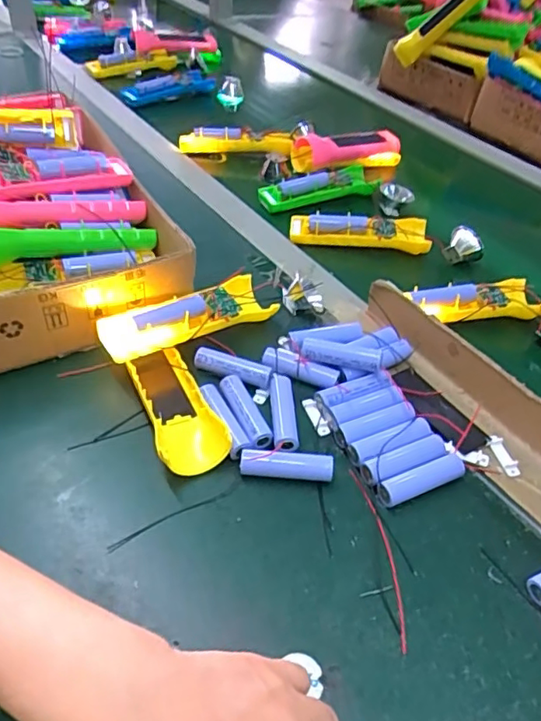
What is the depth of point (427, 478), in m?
0.400
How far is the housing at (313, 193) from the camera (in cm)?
70.6
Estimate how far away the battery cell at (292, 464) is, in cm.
40.5
